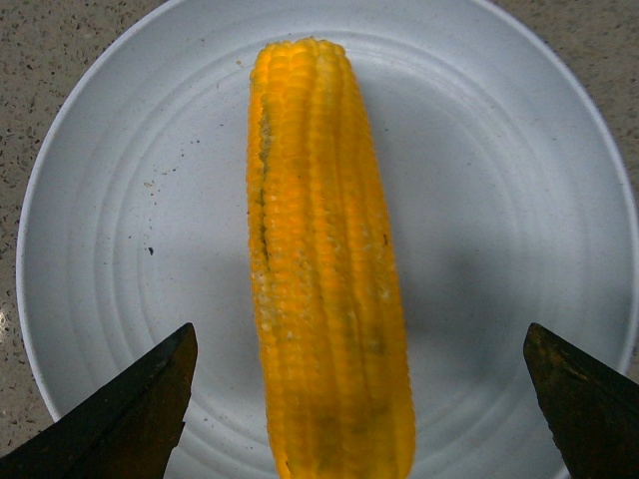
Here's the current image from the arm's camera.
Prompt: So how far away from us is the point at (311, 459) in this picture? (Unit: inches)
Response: The point at (311, 459) sits about 4.4 in away.

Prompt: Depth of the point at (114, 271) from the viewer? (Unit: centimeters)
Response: I'd say 15.8 cm.

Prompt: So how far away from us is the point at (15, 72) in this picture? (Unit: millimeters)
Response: 173 mm from the camera.

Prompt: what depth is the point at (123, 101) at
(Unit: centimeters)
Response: About 15.0 cm from the camera.

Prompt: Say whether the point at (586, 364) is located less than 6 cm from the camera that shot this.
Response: No

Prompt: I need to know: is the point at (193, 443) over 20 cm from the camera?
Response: No

